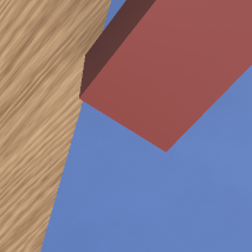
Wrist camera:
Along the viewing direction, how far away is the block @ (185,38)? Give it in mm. 175 mm
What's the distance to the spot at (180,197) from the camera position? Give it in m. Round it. 0.27 m
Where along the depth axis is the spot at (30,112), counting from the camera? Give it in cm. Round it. 24 cm
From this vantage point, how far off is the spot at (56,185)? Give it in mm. 262 mm
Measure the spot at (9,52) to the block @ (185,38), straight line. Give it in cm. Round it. 9 cm
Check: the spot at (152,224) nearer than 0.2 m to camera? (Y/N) N
